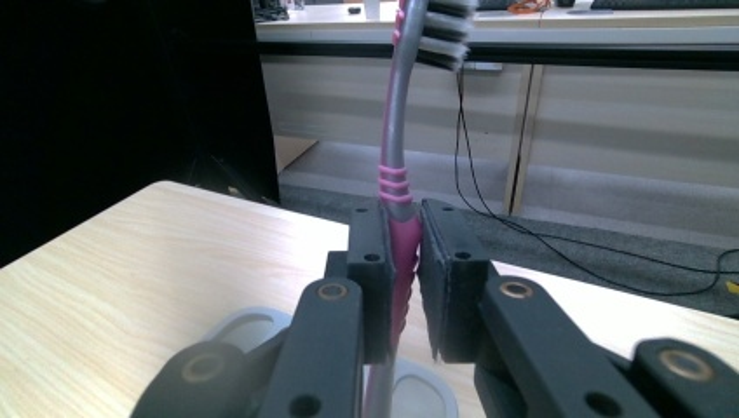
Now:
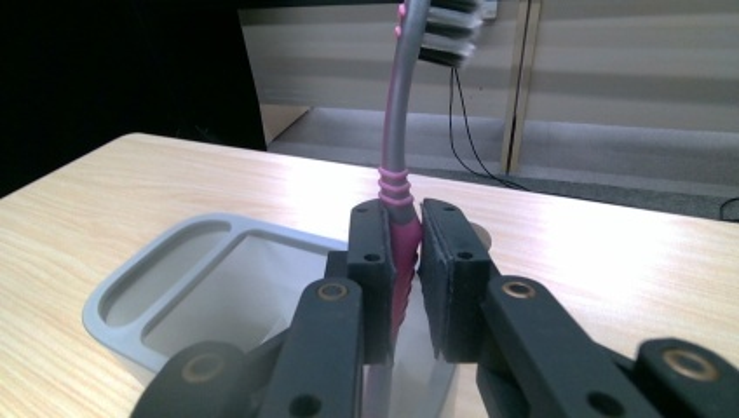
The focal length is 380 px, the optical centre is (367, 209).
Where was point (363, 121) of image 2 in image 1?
[371, 154]
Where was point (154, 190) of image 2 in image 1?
[185, 243]
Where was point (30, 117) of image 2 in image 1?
[63, 149]
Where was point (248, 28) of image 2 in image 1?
[267, 65]
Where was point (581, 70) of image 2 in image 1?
[582, 121]
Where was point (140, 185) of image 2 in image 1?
[172, 237]
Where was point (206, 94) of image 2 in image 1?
[224, 128]
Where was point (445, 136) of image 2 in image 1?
[450, 173]
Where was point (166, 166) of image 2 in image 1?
[195, 218]
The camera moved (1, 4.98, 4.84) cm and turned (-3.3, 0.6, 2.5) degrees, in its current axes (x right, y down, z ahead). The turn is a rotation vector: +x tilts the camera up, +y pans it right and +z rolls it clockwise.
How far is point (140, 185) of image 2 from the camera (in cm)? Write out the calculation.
Match in image 1: (172, 237)
Lens distortion: small
Without the rotation = (172, 237) rotated by (3.3, -0.6, -2.5) degrees = (169, 224)
Parallax in y = 224 - 185 = 39 px
Pixels from centre = 224 - 209 = 15 px
Depth = (focal length * move down - pixels from centre * move ahead) / parallax = (380 * 4.98 - 15 * 4.84) / 39 = (1892.4 - 72.6) / 39 = 1819.8 / 39 = 46.7 cm
